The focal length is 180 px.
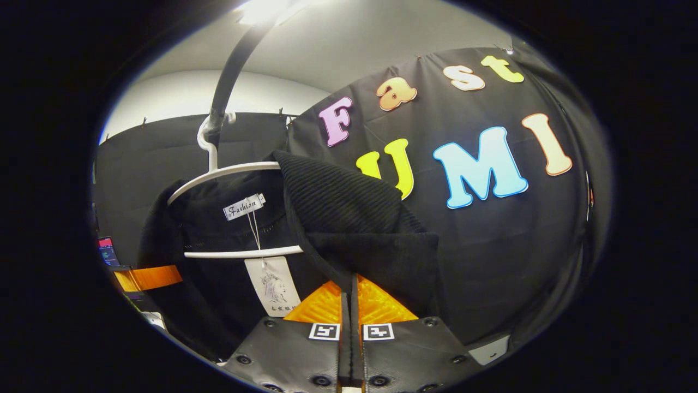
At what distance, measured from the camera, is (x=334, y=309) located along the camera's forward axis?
0.276ft

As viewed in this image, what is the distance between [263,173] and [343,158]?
87.7 centimetres

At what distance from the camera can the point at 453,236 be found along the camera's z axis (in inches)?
23.50

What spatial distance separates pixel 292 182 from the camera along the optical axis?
0.464 ft

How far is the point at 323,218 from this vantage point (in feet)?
0.455

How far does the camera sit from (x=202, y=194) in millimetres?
164

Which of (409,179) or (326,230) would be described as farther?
(409,179)

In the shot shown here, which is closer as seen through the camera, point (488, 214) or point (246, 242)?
point (246, 242)

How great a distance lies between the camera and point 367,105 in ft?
2.905

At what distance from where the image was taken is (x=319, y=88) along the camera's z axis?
2375 mm

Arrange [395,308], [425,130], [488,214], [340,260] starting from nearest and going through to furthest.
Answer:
[395,308] < [340,260] < [488,214] < [425,130]

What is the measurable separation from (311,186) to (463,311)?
2.782 ft

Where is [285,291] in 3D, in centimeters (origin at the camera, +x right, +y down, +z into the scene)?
(-6.8, 10.8, 15.1)

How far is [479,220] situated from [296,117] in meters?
1.530

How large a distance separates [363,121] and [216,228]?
961mm

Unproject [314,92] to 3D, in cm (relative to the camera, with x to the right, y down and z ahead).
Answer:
(-62.8, -215.3, 246.5)

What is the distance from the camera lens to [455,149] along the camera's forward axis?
594 mm

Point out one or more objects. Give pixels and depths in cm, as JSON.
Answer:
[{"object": "paper tag", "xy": [272, 287], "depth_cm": 15.1}]
